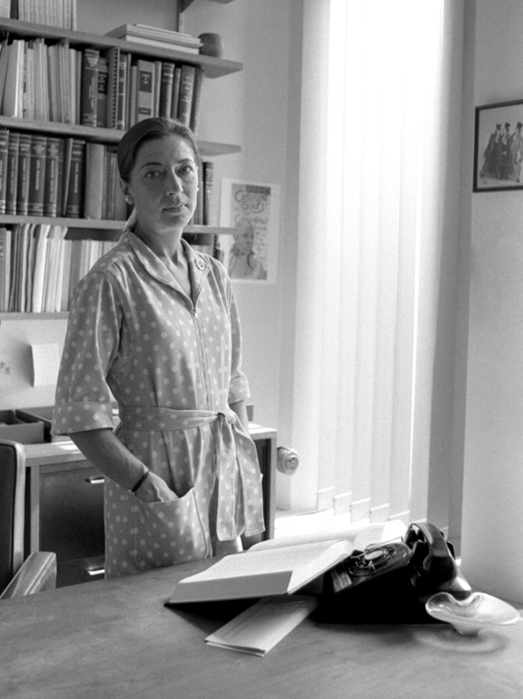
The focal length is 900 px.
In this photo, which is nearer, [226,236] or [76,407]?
[76,407]

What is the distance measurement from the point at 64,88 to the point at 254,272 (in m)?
1.22

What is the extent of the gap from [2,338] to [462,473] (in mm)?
2040

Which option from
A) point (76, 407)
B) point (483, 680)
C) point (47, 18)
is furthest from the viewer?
point (47, 18)

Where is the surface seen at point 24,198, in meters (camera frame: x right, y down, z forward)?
(-0.80, -0.51, 3.03)

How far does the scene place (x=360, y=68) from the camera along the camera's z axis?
152 inches

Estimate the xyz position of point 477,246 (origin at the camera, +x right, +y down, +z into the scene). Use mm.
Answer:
(847, -403, 3541)

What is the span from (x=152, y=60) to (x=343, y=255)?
1.19 m

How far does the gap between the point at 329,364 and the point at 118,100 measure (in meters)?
1.49

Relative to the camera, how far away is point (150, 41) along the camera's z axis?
10.6 ft

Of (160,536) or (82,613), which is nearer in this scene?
(82,613)

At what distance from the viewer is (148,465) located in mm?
1873

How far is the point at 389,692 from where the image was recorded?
3.74 feet

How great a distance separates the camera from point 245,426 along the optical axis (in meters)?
2.09

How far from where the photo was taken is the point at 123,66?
3.17 metres

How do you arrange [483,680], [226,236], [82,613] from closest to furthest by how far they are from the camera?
[483,680] < [82,613] < [226,236]

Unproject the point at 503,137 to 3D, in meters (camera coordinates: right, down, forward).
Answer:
(0.93, -0.81, 3.46)

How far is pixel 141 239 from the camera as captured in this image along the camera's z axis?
1.95 metres

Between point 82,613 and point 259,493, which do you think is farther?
point 259,493

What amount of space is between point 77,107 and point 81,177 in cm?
24

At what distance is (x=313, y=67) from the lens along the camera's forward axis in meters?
3.93

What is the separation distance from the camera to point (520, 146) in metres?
3.41

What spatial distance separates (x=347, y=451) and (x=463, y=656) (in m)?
2.74
